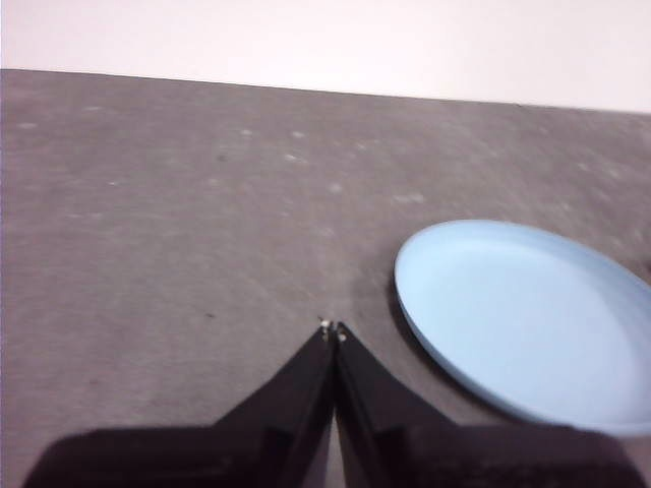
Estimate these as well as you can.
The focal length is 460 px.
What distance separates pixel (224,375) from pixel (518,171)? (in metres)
0.456 metres
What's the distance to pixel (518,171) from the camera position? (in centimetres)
57.4 centimetres
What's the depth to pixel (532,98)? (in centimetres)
82.4 centimetres
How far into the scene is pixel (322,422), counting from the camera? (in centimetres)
10.3 centimetres
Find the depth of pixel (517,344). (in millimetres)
311 millimetres
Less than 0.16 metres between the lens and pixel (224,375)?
no
